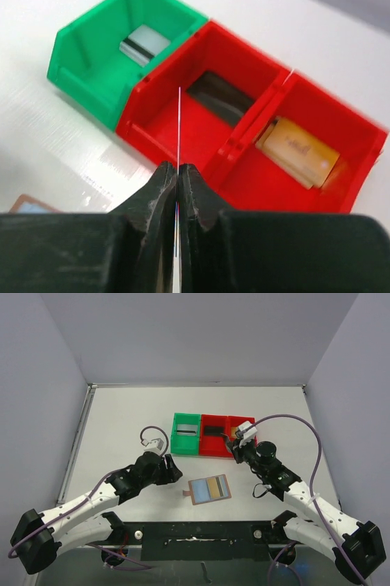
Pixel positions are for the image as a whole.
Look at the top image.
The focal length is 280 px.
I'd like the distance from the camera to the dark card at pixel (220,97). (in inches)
14.5 in
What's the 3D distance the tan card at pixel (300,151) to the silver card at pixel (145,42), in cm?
26.2 cm
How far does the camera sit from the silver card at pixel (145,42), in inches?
15.8 in
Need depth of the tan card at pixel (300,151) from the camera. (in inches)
13.3 in
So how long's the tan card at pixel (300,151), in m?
0.083 m
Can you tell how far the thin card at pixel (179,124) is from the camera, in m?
0.348 m
